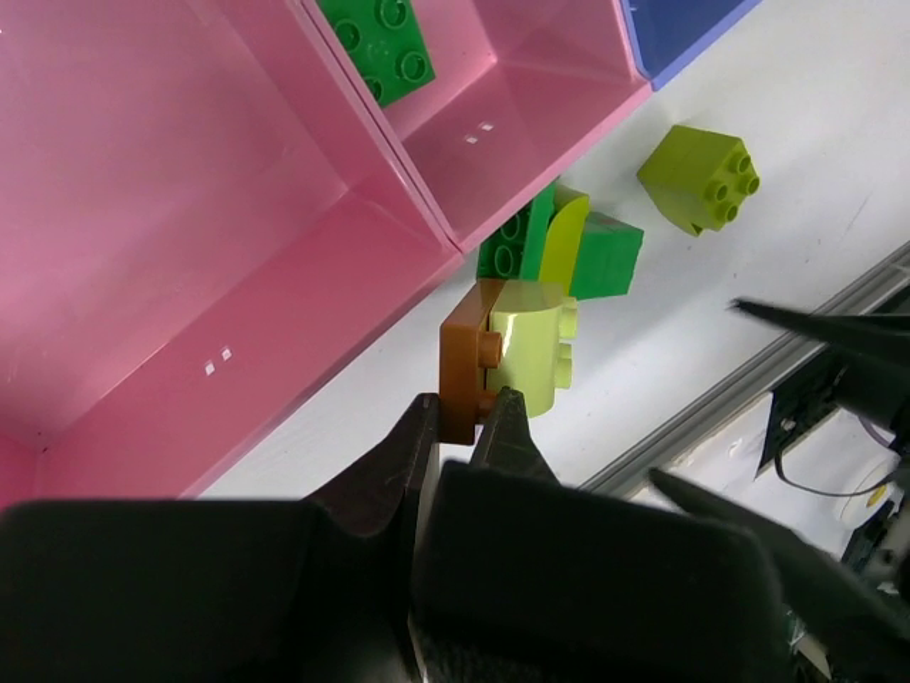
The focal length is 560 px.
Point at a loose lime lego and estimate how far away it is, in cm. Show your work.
Pixel: (701, 178)
Endpoints: (666, 219), (732, 135)
Apparent size = √((732 − 666)² + (219 − 135)²) = 107 px
Actual size ≈ 5.2 cm
Depth = focal length × actual size / apparent size = 560 × 5.2 / 107 = 27.2 cm
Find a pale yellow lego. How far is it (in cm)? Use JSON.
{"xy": [535, 355], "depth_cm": 15.3}
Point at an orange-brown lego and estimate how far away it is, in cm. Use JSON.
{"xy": [462, 377], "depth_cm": 13.7}
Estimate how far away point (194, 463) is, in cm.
14.9
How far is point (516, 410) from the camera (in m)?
0.126
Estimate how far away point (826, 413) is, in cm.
54.2
